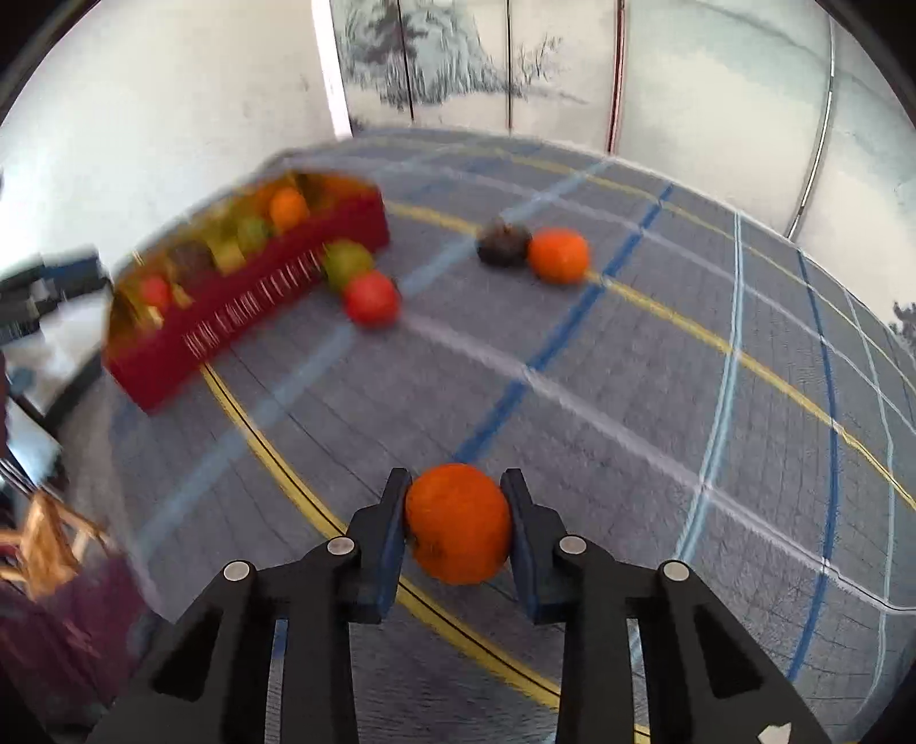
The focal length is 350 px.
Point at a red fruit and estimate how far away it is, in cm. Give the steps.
Position in the image: (370, 295)
Edge pixels: (344, 309), (398, 291)
Apparent size = √((398 - 344)² + (309 - 291)²) = 57 px
Physical size ≈ 3.2 cm
Depth = focal length · physical size / apparent size = 350 · 3.2 / 57 = 19.6 cm
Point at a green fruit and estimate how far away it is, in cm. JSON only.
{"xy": [348, 259], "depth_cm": 19.9}
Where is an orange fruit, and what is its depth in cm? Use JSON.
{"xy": [459, 523], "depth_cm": 8.9}
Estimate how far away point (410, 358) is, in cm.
18.3
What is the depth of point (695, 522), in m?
0.120
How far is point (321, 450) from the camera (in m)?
0.153
